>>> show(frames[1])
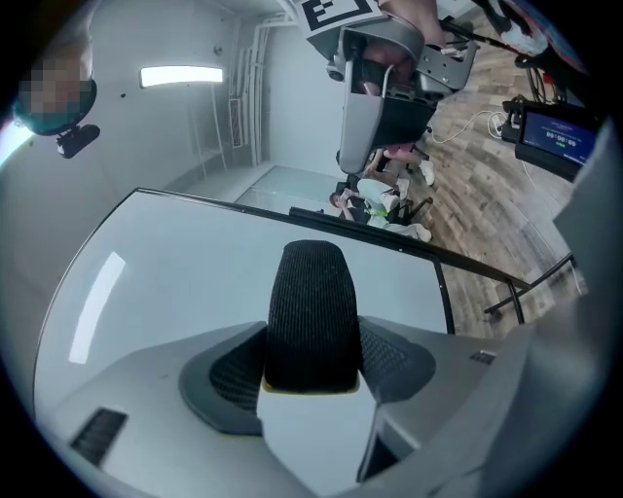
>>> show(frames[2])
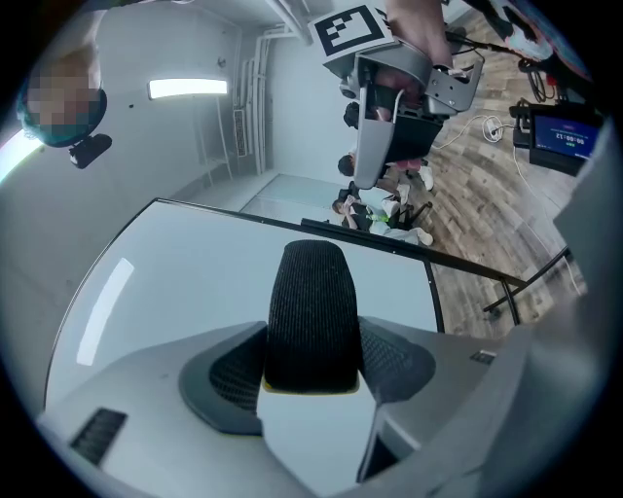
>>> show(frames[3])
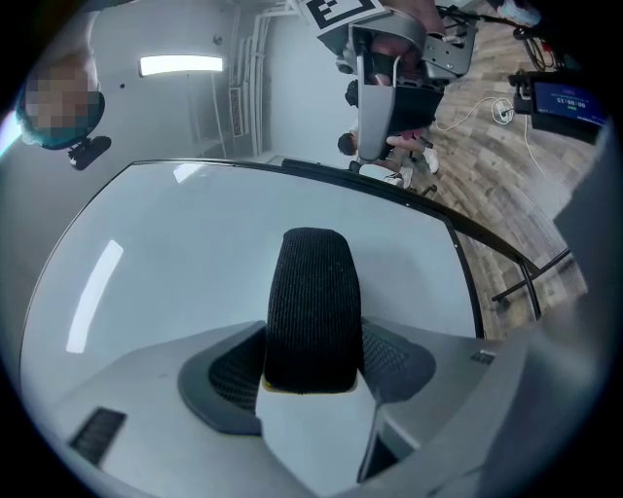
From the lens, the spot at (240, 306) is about 10 centimetres away.
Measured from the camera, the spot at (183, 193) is 18 centimetres away.
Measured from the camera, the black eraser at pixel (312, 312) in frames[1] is 10 centimetres away.
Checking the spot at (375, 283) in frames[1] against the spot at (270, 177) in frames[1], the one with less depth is the spot at (375, 283) in frames[1].
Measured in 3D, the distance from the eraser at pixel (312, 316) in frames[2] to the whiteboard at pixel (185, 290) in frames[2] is 25 centimetres.
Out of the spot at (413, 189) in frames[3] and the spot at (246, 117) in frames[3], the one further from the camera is the spot at (246, 117) in frames[3].
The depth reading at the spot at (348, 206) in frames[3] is 20 centimetres.
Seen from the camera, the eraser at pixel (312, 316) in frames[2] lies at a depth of 10 centimetres.
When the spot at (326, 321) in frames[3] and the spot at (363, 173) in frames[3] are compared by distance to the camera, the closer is the spot at (326, 321) in frames[3].
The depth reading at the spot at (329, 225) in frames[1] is 27 centimetres.
